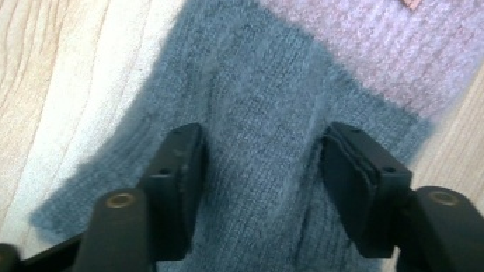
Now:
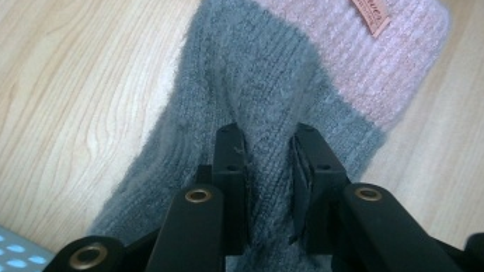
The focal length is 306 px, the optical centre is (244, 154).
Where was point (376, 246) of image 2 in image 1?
on the gripper
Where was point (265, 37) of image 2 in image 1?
moved
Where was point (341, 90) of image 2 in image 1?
moved
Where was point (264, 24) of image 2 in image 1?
moved
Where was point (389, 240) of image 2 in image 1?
on the gripper
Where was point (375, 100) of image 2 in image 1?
moved
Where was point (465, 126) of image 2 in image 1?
out of view
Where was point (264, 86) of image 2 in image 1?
moved
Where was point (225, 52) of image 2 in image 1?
moved
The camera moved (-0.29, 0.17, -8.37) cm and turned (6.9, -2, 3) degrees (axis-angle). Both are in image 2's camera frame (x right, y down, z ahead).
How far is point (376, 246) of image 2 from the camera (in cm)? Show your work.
Same point in image 1: it moves with the camera, so can't triangulate
Depth ~ 5.9 cm
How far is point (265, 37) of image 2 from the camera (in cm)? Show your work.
Same point in image 1: it moved, so can't triangulate
Depth ~ 10.6 cm
